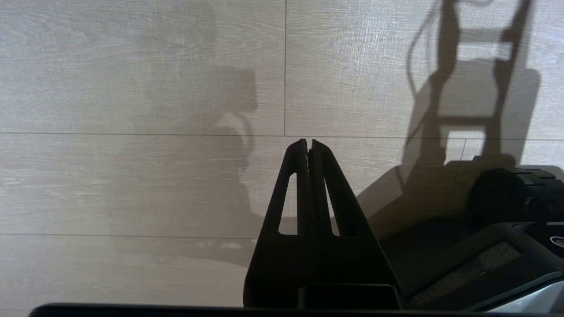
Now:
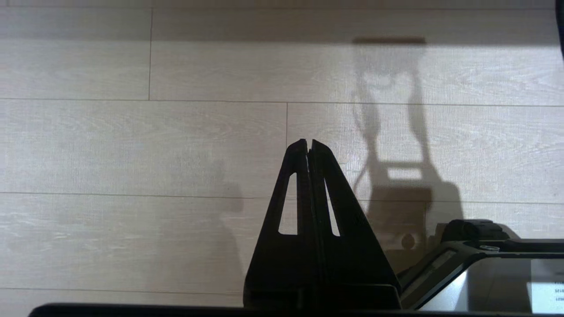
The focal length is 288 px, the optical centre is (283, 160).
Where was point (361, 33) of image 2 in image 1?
out of view
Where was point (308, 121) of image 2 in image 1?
[317, 25]
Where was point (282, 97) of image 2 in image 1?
out of view
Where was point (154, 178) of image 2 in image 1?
[108, 111]
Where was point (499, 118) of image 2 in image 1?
out of view
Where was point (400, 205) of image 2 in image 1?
[432, 144]
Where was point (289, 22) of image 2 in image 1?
out of view
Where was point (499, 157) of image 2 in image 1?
out of view
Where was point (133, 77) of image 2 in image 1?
out of view
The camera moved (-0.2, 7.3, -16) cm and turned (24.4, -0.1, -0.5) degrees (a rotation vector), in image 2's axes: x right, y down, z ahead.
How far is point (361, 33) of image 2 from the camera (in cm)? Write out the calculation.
In image 1: out of view, so can't triangulate
Estimated depth ≈ 58.5 cm
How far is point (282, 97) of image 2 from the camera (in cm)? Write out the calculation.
In image 1: out of view, so can't triangulate
Estimated depth ≈ 58.7 cm
